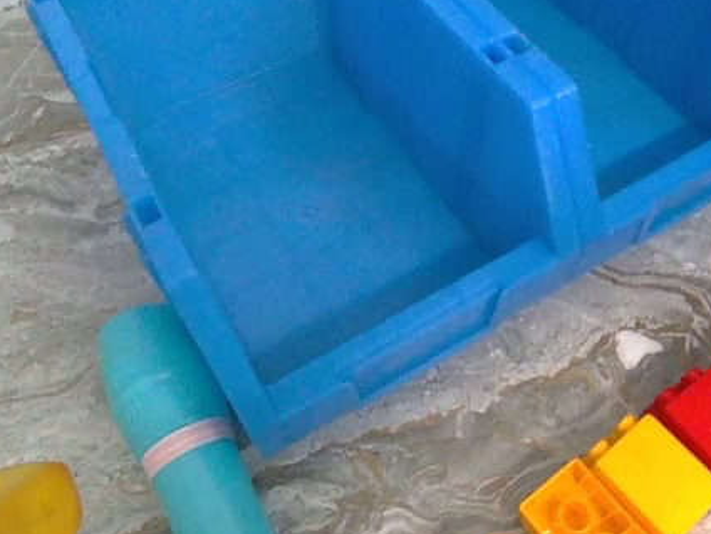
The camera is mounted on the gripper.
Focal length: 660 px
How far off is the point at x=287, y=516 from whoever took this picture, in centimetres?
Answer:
27.8 centimetres.
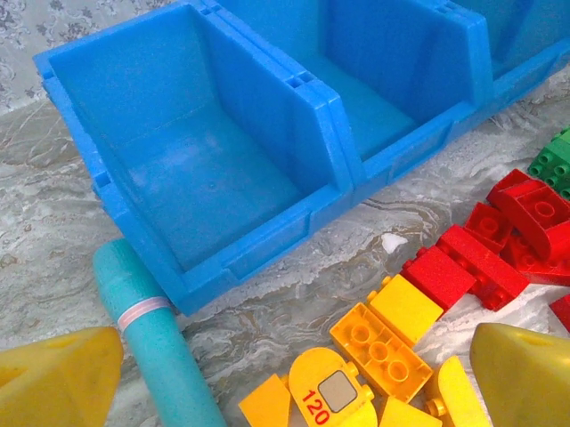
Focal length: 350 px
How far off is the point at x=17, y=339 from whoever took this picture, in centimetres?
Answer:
27.2 centimetres.
